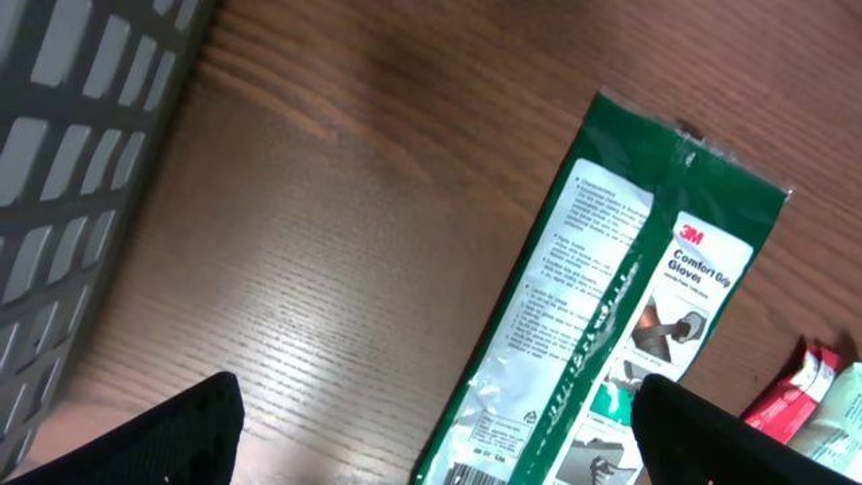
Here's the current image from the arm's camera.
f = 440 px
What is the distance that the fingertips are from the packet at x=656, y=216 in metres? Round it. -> 0.21
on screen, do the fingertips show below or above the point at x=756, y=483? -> above
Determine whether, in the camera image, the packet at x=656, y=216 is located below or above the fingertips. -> above
